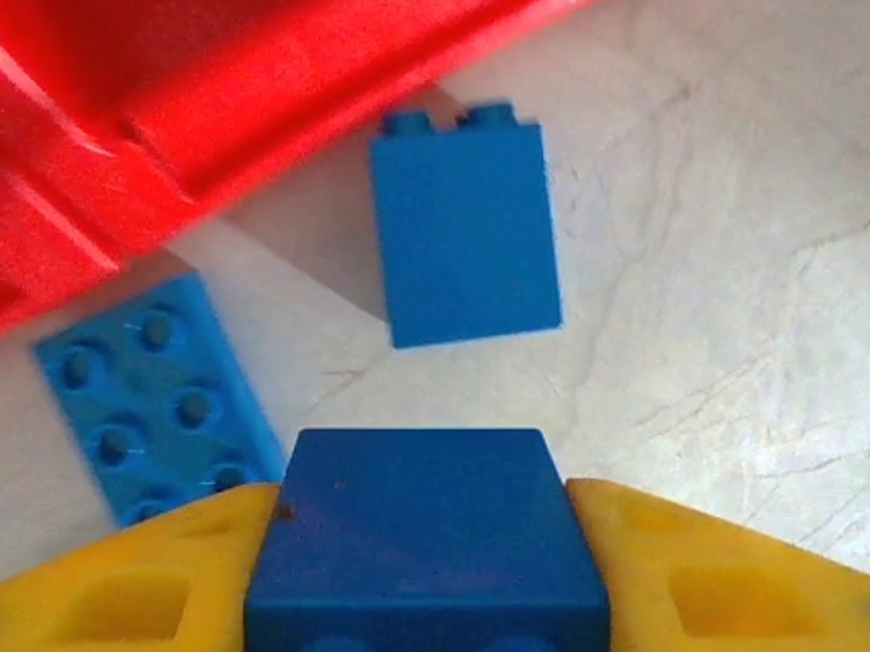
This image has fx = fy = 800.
Operator: In a list sorted by decreasing x-coordinate, would an object exactly at the image centre come before or after the flat blue plate located at (156, 397)?
Robot: before
Operator: Starting at the camera, which would the arm touch after the shorter straight move, the dark blue lego located at (425, 550) or the blue brick located at (466, 229)?
Robot: the dark blue lego
Operator: Suppose a robot must pull the flat blue plate located at (156, 397), not push it, so it lines up with the image centre. Which side of the flat blue plate located at (156, 397) should the gripper hold, right or left?
Robot: right
